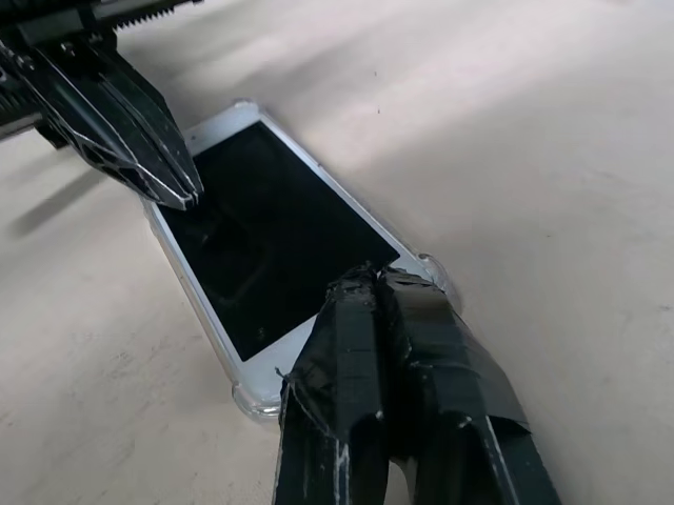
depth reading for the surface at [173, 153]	124 mm.
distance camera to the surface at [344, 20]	219 mm.
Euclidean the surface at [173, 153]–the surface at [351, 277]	72 mm.
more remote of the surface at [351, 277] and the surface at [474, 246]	The surface at [474, 246].
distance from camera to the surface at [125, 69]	130 mm.
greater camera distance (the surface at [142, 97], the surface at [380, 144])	The surface at [380, 144].
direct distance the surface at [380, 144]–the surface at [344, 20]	102 mm.
